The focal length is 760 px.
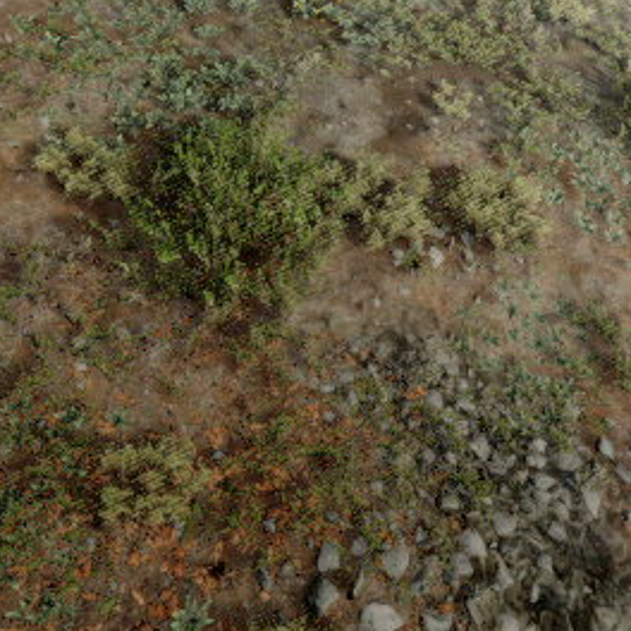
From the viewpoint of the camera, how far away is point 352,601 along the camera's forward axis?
5.48 m

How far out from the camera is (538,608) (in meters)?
5.69

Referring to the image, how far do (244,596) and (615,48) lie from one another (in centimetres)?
893

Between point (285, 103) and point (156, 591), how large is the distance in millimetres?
4820

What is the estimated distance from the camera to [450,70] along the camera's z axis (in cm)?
928

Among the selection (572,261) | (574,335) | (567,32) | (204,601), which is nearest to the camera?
(204,601)

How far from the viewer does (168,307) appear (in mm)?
6414

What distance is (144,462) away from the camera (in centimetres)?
561

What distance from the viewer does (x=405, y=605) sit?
5.53 meters

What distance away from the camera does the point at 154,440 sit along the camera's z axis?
576 centimetres

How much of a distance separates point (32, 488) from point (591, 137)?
719cm

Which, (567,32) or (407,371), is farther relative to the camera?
(567,32)

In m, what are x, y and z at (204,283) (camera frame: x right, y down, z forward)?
(-0.91, -0.32, 6.63)

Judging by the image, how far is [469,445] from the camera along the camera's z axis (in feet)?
20.6

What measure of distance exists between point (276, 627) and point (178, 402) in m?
1.70

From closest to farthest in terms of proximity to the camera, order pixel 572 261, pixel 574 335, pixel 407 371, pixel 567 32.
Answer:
pixel 407 371
pixel 574 335
pixel 572 261
pixel 567 32

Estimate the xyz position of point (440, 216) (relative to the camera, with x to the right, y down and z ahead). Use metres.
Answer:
(1.31, -1.05, 7.72)

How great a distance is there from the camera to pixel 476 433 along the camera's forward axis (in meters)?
6.42

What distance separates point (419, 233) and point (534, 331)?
1.45 m

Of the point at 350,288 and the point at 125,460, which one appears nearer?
the point at 125,460

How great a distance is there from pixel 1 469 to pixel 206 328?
5.70 ft

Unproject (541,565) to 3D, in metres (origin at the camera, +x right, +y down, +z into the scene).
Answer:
(1.68, 1.77, 5.85)

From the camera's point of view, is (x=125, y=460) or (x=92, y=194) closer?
(x=125, y=460)
